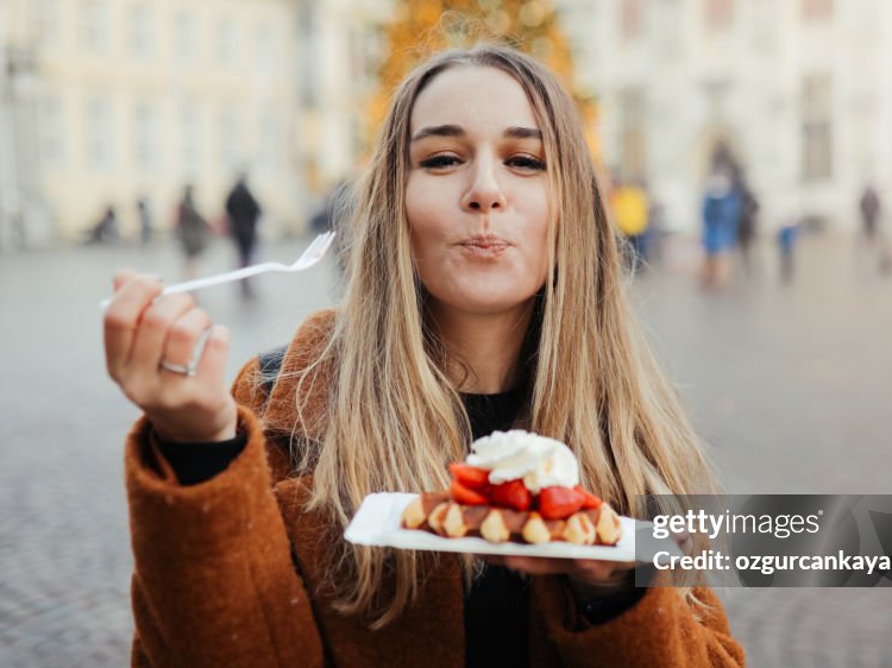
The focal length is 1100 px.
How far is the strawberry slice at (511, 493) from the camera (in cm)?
135.4
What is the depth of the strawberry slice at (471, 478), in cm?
137.9
